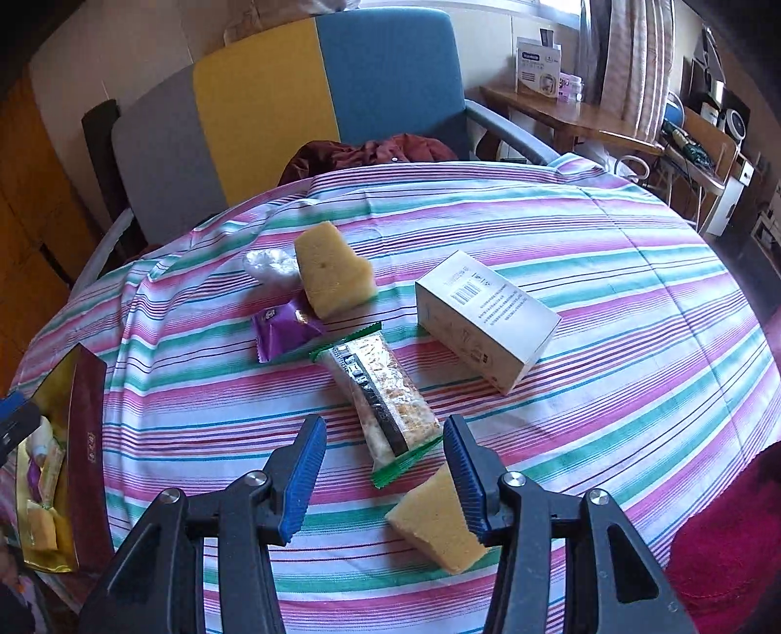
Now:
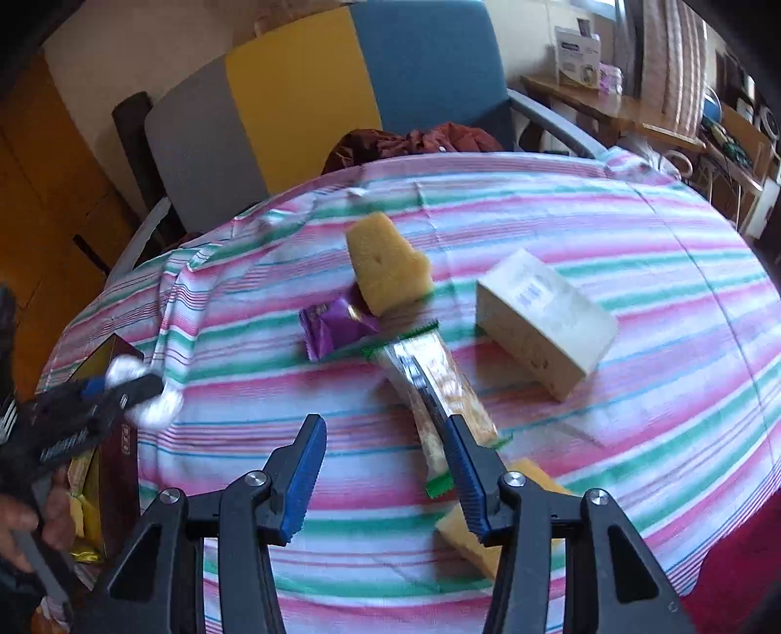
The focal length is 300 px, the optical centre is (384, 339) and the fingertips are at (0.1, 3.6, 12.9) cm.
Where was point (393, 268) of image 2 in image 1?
[338, 274]
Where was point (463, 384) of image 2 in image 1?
[405, 381]
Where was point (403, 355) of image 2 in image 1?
[347, 355]
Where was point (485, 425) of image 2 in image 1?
[427, 418]
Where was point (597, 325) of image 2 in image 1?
[536, 320]
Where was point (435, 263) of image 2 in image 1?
[380, 268]
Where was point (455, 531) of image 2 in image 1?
[406, 522]
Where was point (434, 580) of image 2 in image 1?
[389, 572]
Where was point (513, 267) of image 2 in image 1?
[452, 268]
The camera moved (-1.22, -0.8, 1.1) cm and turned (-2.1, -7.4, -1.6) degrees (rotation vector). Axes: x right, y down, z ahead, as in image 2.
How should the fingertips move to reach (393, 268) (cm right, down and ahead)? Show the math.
In image 1: (338, 274)
Lens distortion: too large to triangulate
Depth ≈ 21.7 cm
Right of the camera ≈ 0.7 cm
Down from the camera ≈ -5.3 cm
From the fingertips = (right, down, depth) - fingertips = (0.7, -5.3, 21.7) - (0.1, 3.6, 12.9) = (0.6, -8.9, 8.8) cm
Between the fingers? no
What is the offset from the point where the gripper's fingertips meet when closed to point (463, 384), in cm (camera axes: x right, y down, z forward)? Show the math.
In image 1: (405, 381)
Lens distortion: too large to triangulate
Depth ≈ 18.6 cm
Right of the camera ≈ 5.1 cm
Down from the camera ≈ 2.9 cm
From the fingertips = (right, down, depth) - fingertips = (5.1, 2.9, 18.6) - (0.1, 3.6, 12.9) = (5.0, -0.7, 5.7) cm
Between the fingers? no
